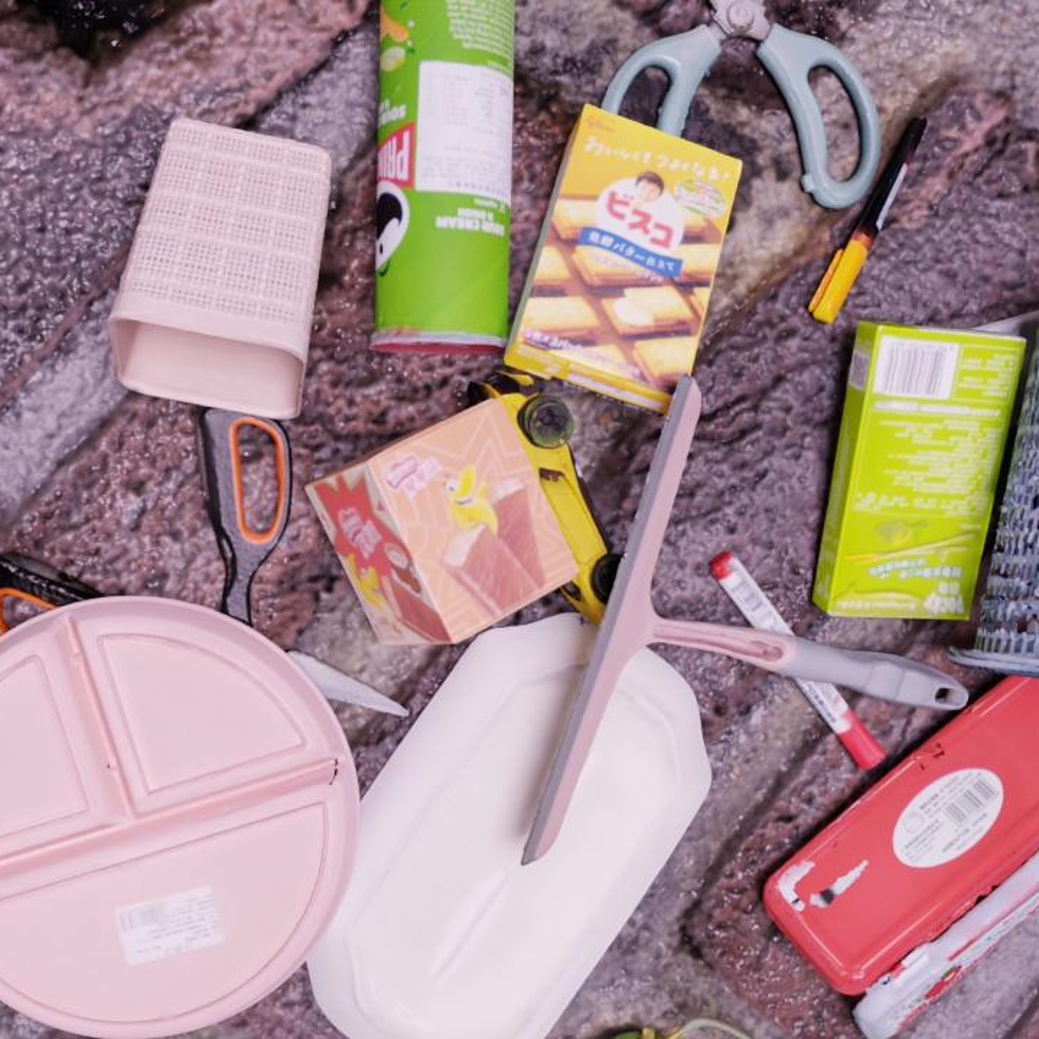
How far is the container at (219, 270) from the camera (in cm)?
63.4
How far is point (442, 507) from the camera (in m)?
0.612
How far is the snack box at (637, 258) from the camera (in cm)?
65.7
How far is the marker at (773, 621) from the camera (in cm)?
72.5
